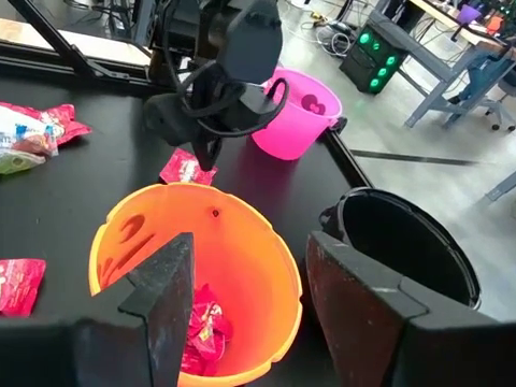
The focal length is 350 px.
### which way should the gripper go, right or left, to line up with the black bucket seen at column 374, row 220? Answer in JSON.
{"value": "right"}

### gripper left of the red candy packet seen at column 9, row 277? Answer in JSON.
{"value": false}

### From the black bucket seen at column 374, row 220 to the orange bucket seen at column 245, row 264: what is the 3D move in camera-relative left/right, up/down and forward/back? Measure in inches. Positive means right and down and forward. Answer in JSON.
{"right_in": -7.2, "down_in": 1.4, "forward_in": -4.4}

